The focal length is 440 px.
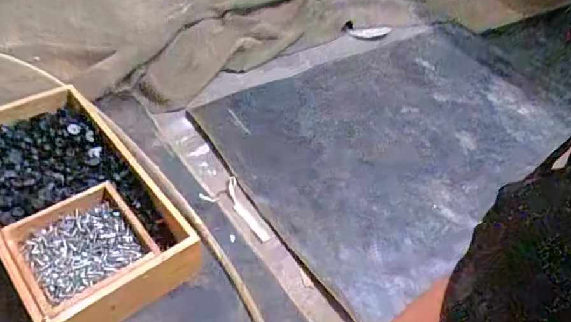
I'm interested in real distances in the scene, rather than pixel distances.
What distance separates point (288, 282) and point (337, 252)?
0.308ft

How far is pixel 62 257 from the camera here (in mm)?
509

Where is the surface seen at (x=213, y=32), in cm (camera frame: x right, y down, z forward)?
(-16.9, -29.9, 102.9)

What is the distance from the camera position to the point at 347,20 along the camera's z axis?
1.09 metres

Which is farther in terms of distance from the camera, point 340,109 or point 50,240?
point 340,109

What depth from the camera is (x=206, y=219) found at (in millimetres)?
627

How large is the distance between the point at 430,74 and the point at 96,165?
2.410 ft

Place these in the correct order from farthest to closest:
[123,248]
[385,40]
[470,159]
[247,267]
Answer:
[385,40] → [470,159] → [247,267] → [123,248]

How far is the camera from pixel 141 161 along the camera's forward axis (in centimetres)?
63.3

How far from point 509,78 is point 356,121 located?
1.275 ft

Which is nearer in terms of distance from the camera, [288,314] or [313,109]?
[288,314]

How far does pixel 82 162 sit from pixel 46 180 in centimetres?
5.6

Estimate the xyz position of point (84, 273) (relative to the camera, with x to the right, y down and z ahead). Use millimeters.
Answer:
(-235, 131, 496)

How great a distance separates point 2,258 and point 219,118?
432 millimetres

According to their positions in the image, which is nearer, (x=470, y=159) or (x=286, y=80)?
(x=470, y=159)

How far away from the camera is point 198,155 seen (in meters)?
0.73

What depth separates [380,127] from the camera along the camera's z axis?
0.87 meters

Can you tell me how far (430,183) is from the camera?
2.509 feet

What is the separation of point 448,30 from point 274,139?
0.59 m

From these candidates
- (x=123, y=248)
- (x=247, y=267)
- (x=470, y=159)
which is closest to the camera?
(x=123, y=248)

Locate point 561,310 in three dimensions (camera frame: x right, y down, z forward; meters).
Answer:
(0.229, 0.125, 0.379)

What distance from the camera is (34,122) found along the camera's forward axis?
2.106 feet

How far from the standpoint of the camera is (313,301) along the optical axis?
577 mm
